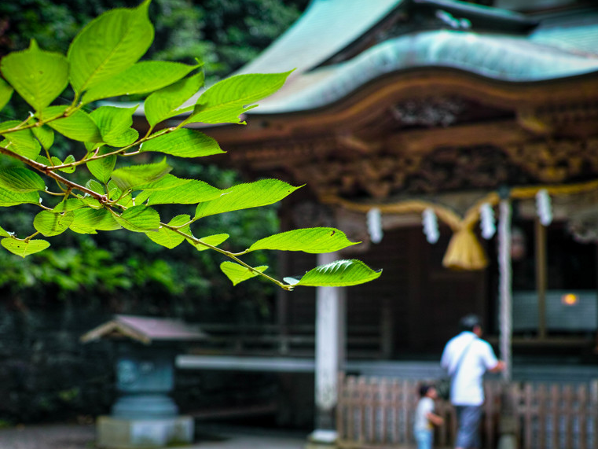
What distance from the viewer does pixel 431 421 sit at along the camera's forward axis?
733cm

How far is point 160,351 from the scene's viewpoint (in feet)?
28.8

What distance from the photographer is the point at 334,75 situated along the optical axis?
8208mm

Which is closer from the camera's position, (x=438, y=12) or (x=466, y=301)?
(x=438, y=12)

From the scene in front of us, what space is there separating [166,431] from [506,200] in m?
4.62

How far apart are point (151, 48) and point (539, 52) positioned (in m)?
8.08

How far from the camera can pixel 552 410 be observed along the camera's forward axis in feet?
24.1

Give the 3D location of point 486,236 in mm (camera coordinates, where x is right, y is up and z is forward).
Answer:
(2049, -129, 8083)

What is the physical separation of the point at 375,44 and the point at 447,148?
1.72 meters

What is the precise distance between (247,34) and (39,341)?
8.83m

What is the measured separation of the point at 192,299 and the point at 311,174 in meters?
4.75

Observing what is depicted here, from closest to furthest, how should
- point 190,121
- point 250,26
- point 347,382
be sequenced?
point 190,121 < point 347,382 < point 250,26

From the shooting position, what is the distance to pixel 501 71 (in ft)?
22.5

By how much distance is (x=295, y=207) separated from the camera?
9.22 metres

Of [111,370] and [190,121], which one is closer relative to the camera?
[190,121]

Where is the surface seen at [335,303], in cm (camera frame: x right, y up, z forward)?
(44, -93, 875)

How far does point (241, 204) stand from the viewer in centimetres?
76

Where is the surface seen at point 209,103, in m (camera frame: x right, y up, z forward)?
(-0.08, 0.11, 0.68)

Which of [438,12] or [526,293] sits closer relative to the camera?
[438,12]

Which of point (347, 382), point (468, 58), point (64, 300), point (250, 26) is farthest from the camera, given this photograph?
point (250, 26)

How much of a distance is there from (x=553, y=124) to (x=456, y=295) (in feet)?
14.8

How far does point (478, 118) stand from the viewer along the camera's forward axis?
25.8ft

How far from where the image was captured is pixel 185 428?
8.73m
